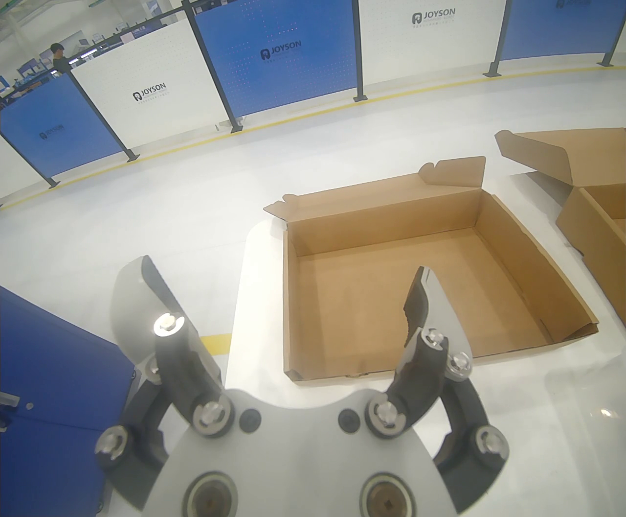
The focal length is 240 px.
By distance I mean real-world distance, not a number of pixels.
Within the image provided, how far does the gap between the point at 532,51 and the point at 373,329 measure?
3769 mm

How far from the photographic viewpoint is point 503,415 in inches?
8.94

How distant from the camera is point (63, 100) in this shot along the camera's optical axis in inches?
93.81

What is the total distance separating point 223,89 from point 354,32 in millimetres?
1450

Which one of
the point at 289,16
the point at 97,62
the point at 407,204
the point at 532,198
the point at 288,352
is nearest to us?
the point at 288,352

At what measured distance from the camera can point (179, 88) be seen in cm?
246.0

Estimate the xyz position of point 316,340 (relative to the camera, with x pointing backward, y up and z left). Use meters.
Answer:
(-0.319, -0.110, -0.019)

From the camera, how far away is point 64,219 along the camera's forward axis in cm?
237.3

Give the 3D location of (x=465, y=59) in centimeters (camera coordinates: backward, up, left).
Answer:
(-228.9, 211.3, -172.3)

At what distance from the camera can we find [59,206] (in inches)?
103.16

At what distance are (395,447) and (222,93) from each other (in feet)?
10.619

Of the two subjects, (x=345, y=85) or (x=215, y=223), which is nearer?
(x=215, y=223)

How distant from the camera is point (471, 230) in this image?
377 mm

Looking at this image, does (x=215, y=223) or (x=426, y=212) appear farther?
(x=215, y=223)

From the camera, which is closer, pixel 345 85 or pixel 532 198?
pixel 532 198

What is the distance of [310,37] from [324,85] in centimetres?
46.0

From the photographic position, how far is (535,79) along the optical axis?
2.194 m

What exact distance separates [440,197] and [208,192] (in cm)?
205.8

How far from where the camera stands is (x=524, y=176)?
0.431 meters

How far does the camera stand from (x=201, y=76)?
238.8 centimetres

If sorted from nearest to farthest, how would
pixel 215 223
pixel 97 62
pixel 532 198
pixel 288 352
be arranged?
1. pixel 288 352
2. pixel 532 198
3. pixel 215 223
4. pixel 97 62

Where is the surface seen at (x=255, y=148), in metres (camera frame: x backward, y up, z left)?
(-2.385, 1.135, 0.484)

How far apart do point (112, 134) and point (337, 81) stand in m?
2.803
